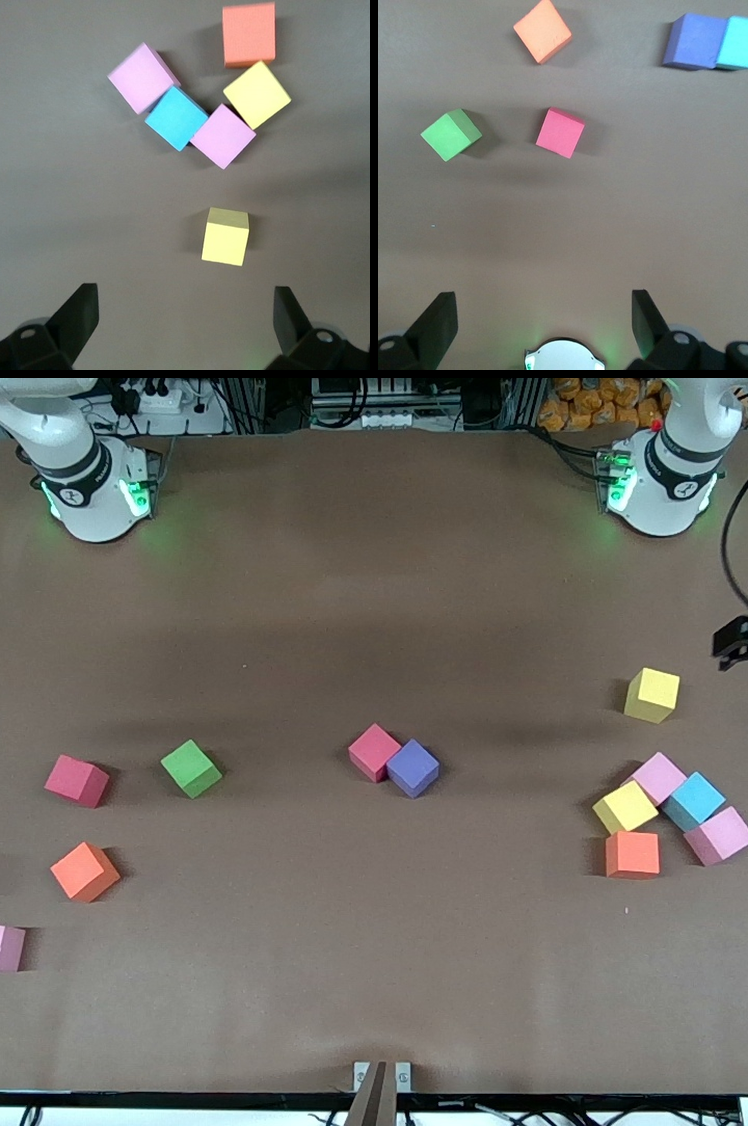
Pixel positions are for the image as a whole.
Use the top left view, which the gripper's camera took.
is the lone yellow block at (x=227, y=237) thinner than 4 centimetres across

Nope.

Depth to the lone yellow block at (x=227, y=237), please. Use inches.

16.7 inches.

